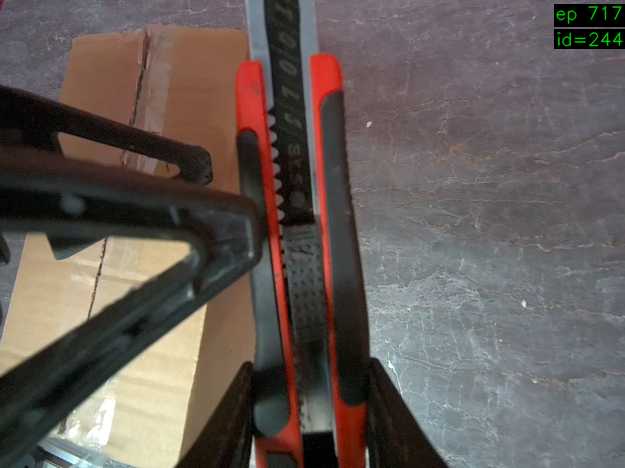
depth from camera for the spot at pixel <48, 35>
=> Approximately 40.7 centimetres.
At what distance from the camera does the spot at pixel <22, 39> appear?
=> Approximately 41.6 centimetres.
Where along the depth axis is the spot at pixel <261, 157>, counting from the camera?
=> Approximately 6.9 centimetres.
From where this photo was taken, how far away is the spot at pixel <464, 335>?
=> Approximately 26.6 centimetres.
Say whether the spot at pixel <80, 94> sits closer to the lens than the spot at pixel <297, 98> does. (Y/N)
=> N.
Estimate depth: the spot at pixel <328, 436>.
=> Approximately 6.4 centimetres.
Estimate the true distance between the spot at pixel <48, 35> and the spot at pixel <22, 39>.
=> Approximately 5.3 centimetres.
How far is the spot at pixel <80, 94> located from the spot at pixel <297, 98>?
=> Approximately 18.6 centimetres.
